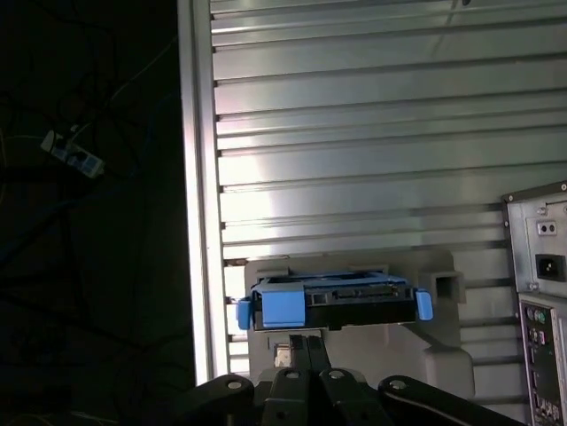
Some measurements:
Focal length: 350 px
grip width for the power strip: 0.078 meters
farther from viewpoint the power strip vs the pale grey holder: The power strip
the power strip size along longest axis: 0.250 meters
